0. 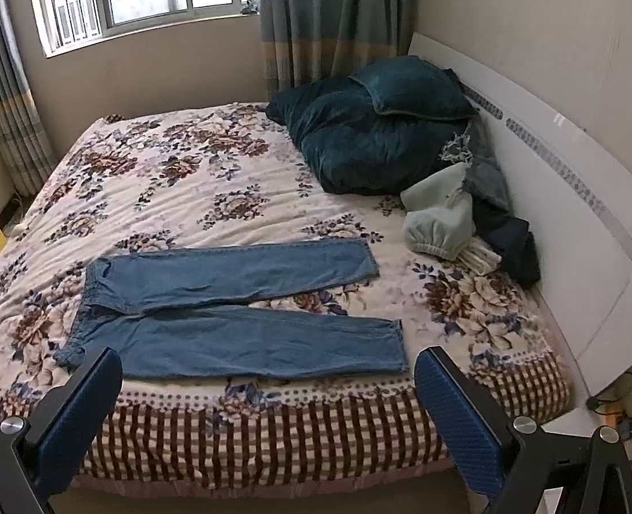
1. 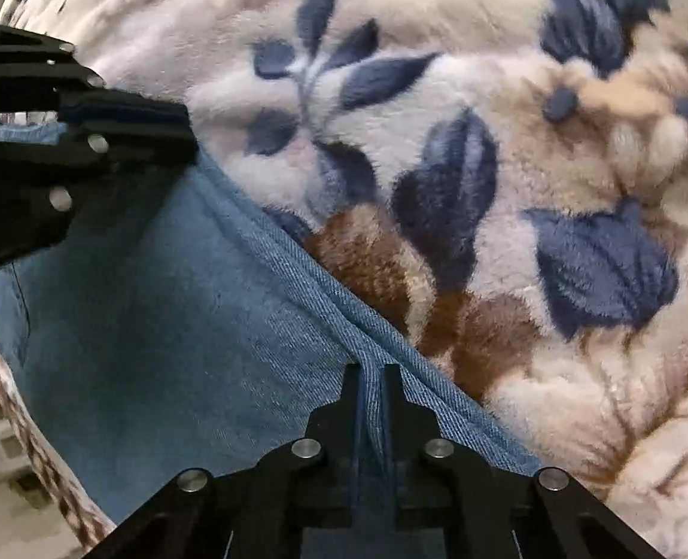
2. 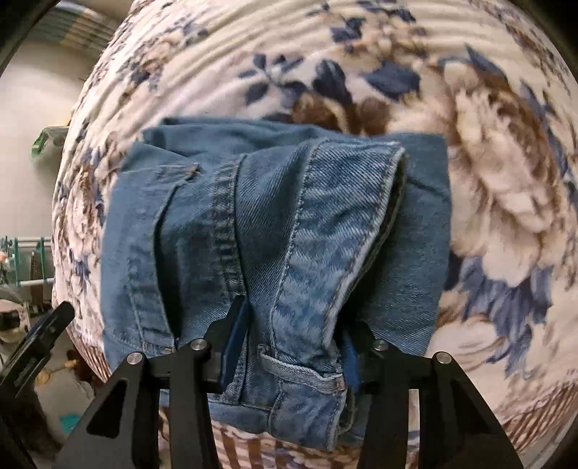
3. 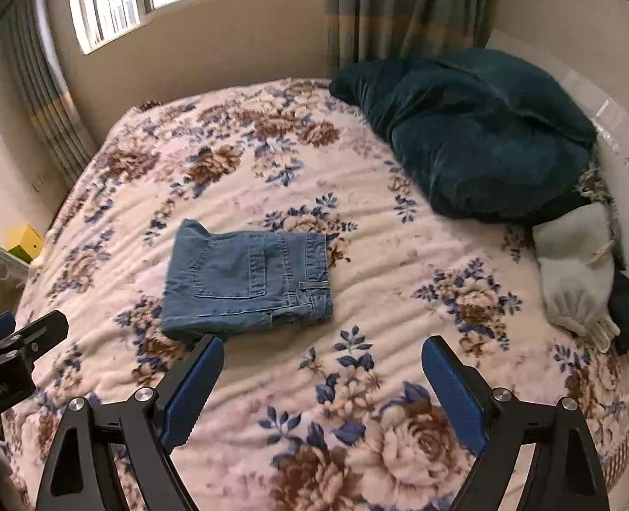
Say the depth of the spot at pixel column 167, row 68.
about 97.9cm
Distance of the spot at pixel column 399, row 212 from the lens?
about 51.9cm
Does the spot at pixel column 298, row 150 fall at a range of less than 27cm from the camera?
no
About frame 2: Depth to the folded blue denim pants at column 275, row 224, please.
about 9.6cm
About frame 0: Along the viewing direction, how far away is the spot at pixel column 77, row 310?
about 77.3cm
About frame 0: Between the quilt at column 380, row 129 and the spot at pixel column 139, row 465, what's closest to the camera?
the spot at pixel column 139, row 465
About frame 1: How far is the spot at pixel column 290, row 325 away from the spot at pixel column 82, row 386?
about 14.3cm
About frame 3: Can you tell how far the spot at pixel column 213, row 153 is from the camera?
about 64.7cm
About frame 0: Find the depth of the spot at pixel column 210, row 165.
about 127.5cm
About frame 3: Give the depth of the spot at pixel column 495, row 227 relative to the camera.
about 49.9cm
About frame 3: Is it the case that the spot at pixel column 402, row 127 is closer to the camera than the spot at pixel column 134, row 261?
no
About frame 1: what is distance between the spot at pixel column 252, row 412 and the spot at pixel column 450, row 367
about 7.6cm
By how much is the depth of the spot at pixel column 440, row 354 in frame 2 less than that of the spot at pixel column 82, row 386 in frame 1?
10.1cm
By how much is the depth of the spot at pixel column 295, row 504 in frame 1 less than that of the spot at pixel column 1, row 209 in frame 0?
159.4cm
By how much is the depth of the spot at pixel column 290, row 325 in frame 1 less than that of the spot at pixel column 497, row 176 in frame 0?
92.7cm
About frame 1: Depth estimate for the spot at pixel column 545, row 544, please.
about 5.0cm
